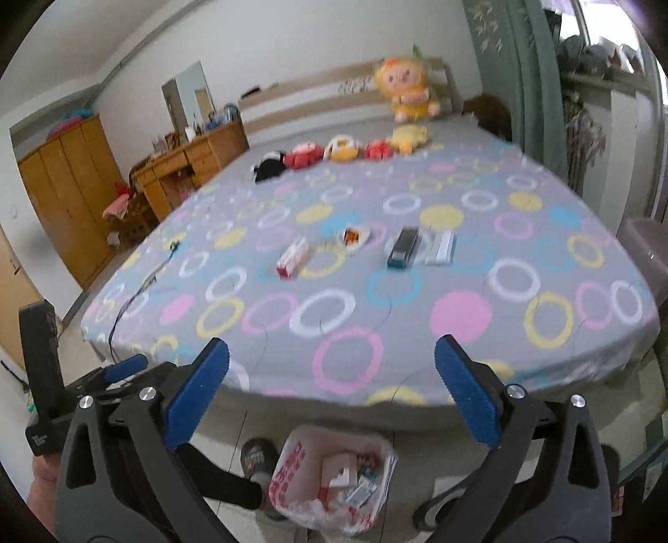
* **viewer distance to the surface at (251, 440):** 637 mm
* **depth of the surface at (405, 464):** 523 mm
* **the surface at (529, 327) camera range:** 296 mm
